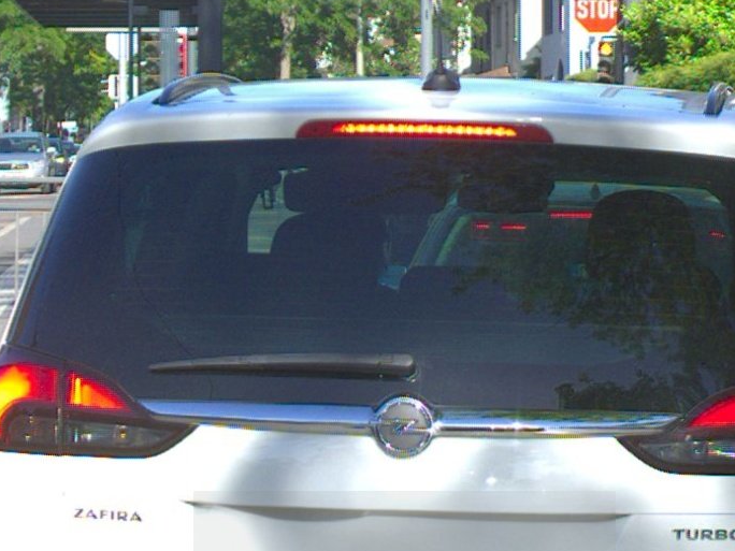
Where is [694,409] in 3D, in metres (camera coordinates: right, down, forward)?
(0.56, 0.23, 6.28)

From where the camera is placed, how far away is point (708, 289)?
6293 millimetres

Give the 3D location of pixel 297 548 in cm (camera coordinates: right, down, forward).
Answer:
(-12, 47, 639)

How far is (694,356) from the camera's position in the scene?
20.4 feet

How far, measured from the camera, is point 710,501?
20.5ft

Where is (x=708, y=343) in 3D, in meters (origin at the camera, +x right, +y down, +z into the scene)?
(0.58, 0.11, 6.28)

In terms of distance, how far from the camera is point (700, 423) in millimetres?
6352

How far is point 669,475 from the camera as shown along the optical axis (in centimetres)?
624

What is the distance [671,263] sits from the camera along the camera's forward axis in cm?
629

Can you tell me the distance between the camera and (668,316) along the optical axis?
6224 mm

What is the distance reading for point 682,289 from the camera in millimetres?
6263

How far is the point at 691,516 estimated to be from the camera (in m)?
6.19

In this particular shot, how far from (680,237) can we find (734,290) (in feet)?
0.42
